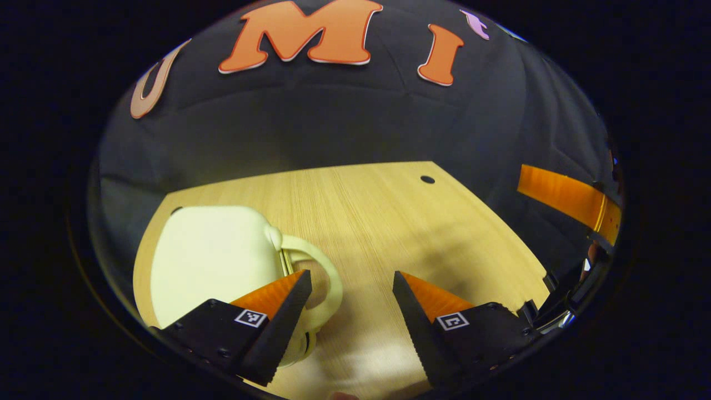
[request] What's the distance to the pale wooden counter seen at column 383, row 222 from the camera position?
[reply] about 13 inches
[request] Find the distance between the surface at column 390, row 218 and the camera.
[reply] about 14 inches
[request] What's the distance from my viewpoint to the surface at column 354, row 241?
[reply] about 12 inches
